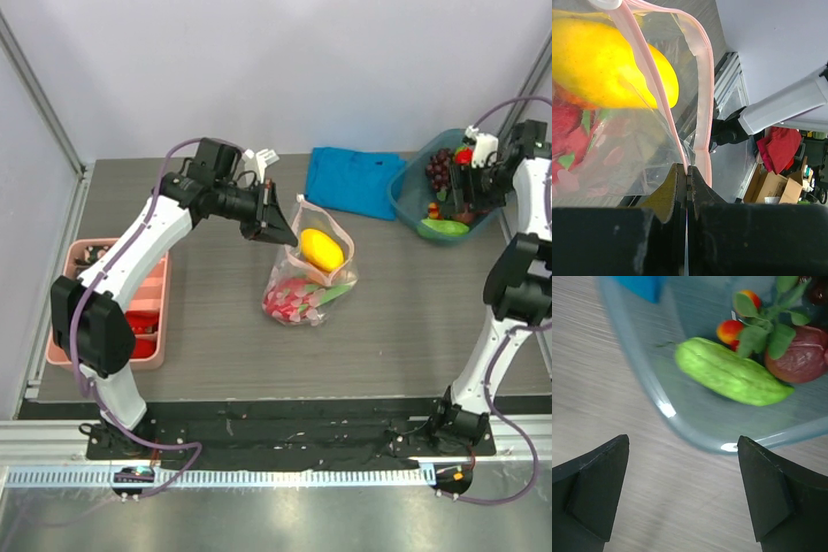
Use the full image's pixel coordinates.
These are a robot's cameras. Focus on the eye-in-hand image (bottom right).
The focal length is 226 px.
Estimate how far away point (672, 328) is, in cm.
26.9
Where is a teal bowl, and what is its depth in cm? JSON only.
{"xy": [691, 431], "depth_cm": 30.2}
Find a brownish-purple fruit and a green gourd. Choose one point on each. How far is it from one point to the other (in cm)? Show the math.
Brownish-purple fruit: at (803, 362), depth ≈ 20.0 cm
Green gourd: at (731, 374), depth ≈ 22.3 cm
Gap in the image plane ≈ 6.0 cm
Depth gap = 22.3 − 20.0 = 2.3 cm
Distance = √(gap in the image plane² + depth gap²) = √(6.0² + 2.3²) = 6.4 cm
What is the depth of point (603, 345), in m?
0.293
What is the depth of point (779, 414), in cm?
27.2
